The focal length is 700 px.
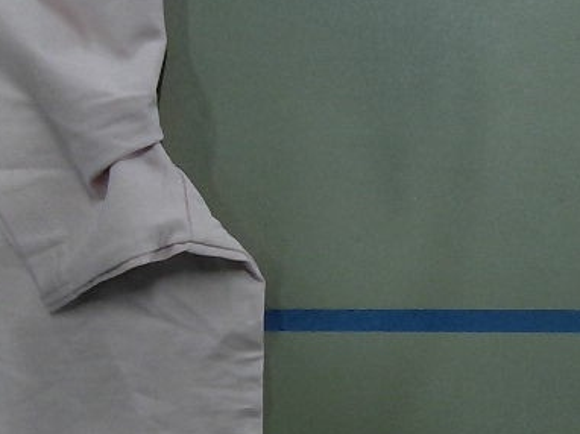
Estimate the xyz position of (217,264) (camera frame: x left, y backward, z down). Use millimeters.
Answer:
(31, -304, 20)

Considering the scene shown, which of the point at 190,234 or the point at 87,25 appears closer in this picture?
the point at 190,234

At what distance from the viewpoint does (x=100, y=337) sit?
31.2cm

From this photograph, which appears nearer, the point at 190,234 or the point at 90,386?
the point at 190,234

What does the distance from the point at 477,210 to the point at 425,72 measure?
64mm

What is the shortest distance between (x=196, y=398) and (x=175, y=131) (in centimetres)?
11.6

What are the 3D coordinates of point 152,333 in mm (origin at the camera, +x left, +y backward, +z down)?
(59, -309, 50)

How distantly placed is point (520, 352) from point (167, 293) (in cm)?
15.4

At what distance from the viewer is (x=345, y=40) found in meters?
0.303

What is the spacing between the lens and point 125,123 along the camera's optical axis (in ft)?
0.989

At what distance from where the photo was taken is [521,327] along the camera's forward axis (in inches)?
11.64

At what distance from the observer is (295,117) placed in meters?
0.306

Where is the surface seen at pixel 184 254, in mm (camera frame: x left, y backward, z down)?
(45, -306, 16)

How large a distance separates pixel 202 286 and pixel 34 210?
0.080 metres

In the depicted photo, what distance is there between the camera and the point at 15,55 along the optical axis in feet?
1.037

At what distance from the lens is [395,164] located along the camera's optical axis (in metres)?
0.301

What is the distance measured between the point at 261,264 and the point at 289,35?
10.1 centimetres

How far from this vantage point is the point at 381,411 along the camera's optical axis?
0.991 ft

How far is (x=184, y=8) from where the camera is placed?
31.1cm

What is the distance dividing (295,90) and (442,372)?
13.8 centimetres
